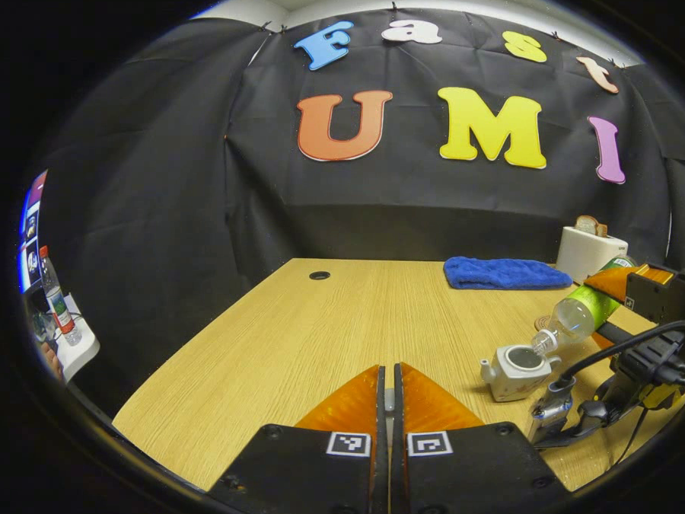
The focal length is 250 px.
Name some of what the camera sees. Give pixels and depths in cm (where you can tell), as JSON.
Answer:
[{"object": "table", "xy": [296, 332], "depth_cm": 35.2}, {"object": "blue cloth", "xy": [504, 272], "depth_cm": 47.3}, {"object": "bottle", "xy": [577, 315]}, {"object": "white toaster", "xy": [588, 250], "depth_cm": 35.5}]

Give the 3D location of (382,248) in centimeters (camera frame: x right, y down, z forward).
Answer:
(11.4, -2.8, 69.1)

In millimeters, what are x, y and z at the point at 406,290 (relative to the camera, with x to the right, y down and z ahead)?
(131, 79, 489)

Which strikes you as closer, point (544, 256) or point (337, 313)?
point (337, 313)

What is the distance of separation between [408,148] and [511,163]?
1.008 ft

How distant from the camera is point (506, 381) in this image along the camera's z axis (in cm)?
15.7

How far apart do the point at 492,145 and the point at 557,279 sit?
0.46m

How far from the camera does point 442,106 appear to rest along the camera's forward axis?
0.55 m

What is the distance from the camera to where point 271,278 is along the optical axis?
1.939ft

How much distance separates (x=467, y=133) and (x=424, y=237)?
0.38 m

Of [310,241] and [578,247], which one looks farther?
[310,241]

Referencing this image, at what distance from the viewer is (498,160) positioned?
54.2 centimetres

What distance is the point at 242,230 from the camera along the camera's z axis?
2.464 feet

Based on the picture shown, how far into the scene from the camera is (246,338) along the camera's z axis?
0.33 metres

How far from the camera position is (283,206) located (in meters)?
0.71

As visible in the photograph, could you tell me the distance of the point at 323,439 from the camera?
0.06 m

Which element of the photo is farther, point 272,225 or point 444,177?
point 272,225

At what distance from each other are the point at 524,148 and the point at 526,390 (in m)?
0.72
